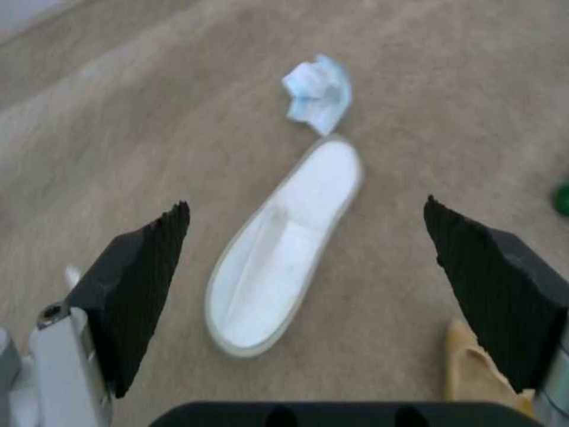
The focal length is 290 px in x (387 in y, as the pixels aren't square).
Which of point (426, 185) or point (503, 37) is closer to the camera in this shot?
point (426, 185)

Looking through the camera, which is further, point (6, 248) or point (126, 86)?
point (126, 86)

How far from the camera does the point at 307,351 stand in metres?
0.365

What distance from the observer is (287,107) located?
0.513 meters

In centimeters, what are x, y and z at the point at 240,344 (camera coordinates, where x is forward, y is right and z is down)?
(34.5, -5.4, 11.8)

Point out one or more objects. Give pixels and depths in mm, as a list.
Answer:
- brown paper bag (474, 368): 315 mm
- blue-white tissue (319, 92): 503 mm

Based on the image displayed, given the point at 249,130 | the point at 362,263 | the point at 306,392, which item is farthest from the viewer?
the point at 249,130

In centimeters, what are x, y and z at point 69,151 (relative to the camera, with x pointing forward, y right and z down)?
(50.3, -38.0, -8.1)

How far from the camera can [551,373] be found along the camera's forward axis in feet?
0.244

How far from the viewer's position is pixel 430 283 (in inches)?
15.38

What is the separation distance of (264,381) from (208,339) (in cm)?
8.3

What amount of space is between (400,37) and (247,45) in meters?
0.302

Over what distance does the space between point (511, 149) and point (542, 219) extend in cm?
9.6

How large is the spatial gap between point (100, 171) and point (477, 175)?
1.999 ft

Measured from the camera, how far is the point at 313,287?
1.294 ft

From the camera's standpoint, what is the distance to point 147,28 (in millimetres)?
613

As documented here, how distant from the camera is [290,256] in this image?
381 millimetres

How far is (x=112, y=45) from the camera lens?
1.965 ft
